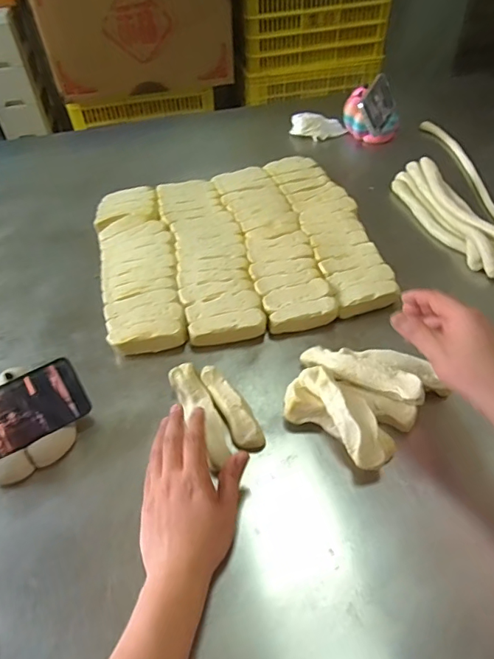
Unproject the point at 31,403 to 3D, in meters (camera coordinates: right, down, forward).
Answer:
(-0.252, 0.087, 0.551)

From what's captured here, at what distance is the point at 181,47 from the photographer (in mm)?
1853

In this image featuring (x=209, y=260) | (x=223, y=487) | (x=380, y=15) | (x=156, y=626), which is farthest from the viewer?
(x=380, y=15)

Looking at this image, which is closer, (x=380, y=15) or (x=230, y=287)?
(x=230, y=287)

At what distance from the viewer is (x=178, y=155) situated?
112.9 centimetres

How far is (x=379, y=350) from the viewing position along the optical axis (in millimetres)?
630

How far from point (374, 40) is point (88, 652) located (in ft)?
7.249

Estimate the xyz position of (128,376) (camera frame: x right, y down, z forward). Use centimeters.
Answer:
(-16.2, 6.4, 64.6)

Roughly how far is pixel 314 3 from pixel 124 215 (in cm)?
156.3

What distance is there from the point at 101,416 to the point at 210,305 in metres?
0.208

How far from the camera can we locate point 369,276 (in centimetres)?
68.6

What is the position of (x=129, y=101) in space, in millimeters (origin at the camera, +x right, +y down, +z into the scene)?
(-500, -969, 2001)

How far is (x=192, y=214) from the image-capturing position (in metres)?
0.799

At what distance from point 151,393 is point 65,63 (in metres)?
1.758

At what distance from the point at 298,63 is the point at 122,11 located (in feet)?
2.405

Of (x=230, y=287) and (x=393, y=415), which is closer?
(x=393, y=415)

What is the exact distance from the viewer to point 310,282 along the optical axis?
26.88 inches

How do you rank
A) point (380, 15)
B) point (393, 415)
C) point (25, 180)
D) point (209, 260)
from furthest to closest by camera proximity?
point (380, 15)
point (25, 180)
point (209, 260)
point (393, 415)

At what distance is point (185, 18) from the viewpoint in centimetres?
176.2

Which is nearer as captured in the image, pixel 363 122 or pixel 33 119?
pixel 363 122

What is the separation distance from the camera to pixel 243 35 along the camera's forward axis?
6.311 feet

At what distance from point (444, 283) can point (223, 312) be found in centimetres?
38.7

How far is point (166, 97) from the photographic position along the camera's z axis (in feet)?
6.640
